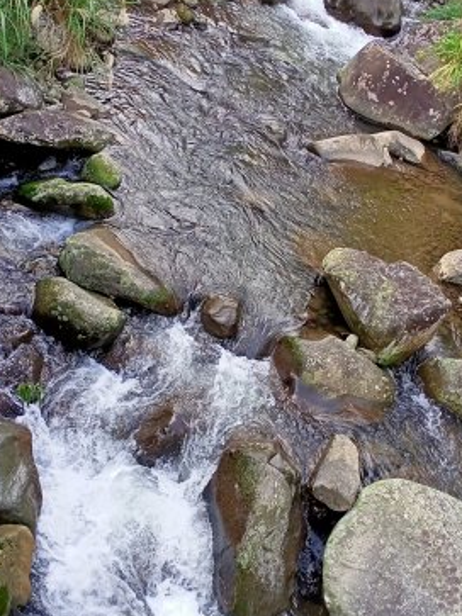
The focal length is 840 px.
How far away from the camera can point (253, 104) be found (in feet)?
25.1

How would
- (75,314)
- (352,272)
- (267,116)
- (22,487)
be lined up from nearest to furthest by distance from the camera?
(22,487)
(75,314)
(352,272)
(267,116)

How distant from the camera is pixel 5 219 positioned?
5625mm

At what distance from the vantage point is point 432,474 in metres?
5.12

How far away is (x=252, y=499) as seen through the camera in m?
4.36

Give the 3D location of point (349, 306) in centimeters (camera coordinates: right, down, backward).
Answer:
(81, -1, -571)

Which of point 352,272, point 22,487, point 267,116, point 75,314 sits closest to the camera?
point 22,487

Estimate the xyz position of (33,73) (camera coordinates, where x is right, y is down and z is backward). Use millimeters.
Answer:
(-1550, -1837, -6591)

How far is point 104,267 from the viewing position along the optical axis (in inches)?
205

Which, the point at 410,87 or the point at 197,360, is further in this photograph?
the point at 410,87

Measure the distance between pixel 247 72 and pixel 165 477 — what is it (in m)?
4.62

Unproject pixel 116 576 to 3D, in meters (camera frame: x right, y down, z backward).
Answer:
(-0.57, 1.34, -4.23)

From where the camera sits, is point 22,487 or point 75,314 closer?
point 22,487

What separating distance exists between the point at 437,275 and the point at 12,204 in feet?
10.5

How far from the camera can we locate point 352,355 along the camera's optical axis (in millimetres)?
5434

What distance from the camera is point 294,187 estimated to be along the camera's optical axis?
6934 millimetres

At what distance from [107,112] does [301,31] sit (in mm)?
2989

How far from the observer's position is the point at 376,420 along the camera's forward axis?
5284mm

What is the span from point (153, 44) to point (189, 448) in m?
4.44

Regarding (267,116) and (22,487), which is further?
(267,116)

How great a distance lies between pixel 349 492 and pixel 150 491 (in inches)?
43.0

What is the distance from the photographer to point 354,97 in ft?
26.4

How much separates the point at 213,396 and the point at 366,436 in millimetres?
979
